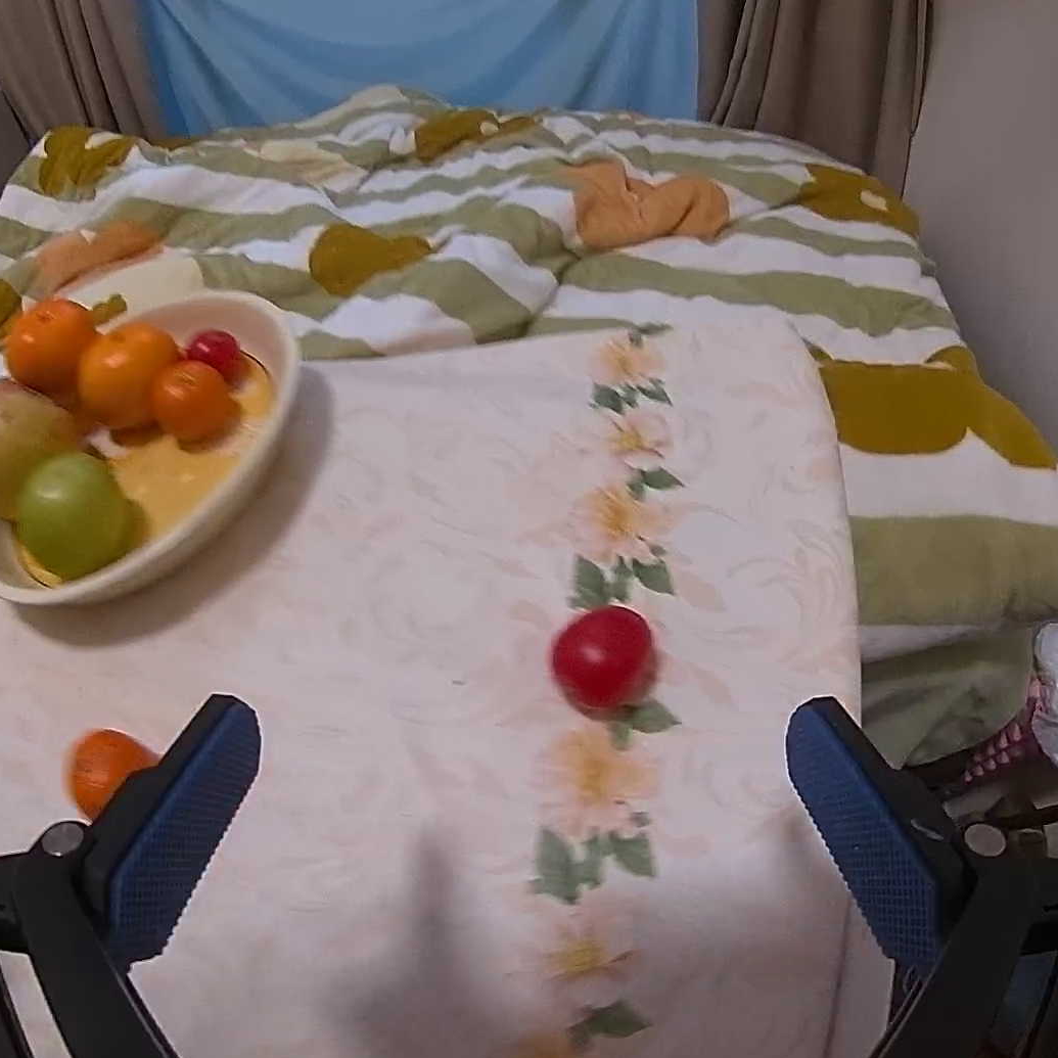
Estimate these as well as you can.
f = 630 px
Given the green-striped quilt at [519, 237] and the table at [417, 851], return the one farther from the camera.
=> green-striped quilt
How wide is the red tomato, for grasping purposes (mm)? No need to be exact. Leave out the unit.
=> 34
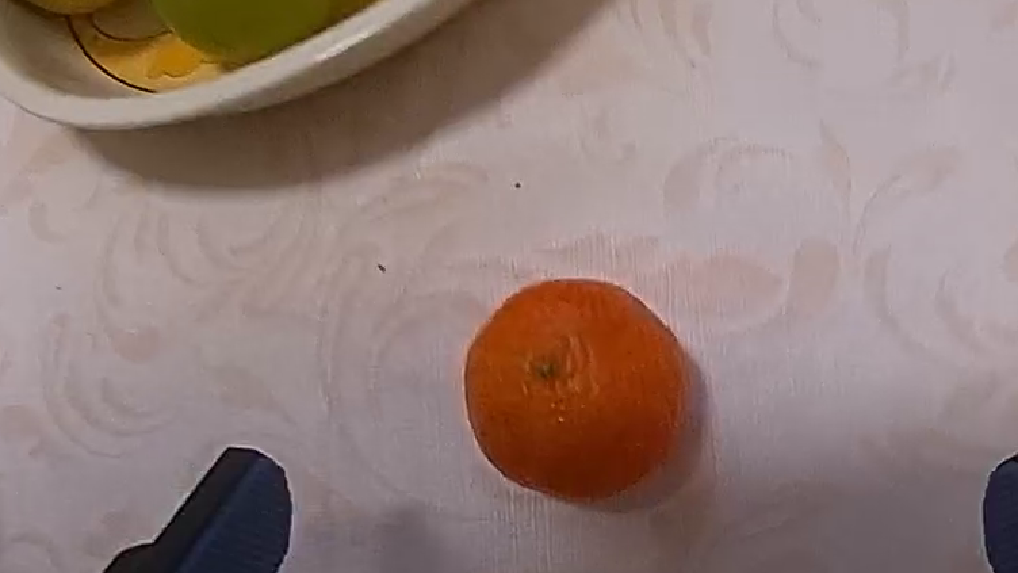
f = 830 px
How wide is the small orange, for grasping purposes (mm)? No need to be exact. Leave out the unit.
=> 36
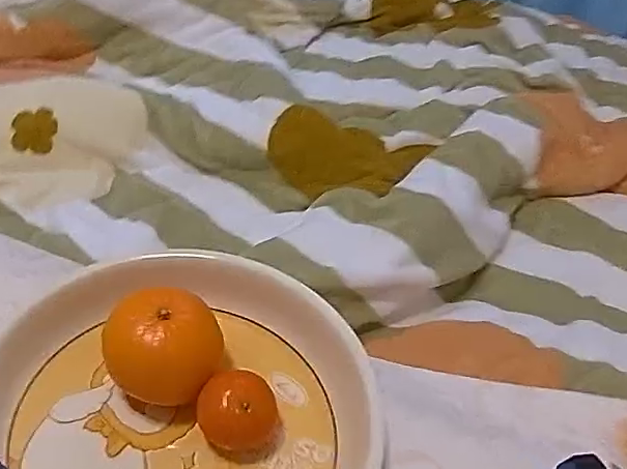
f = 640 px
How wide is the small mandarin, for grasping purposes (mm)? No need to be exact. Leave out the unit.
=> 38
